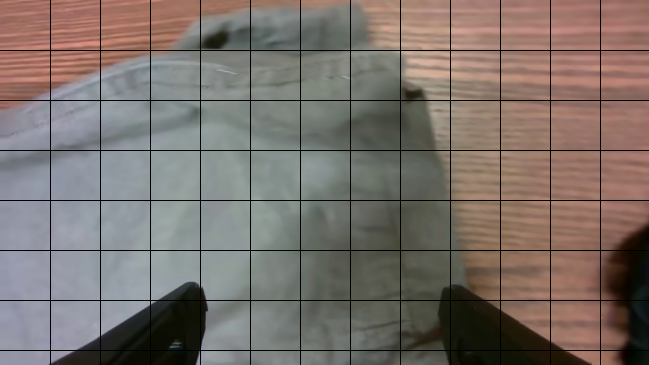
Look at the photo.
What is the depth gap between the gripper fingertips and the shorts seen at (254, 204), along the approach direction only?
The shorts seen at (254, 204) is 9.5 centimeters ahead.
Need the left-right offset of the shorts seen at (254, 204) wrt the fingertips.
4.0 centimeters left or so.
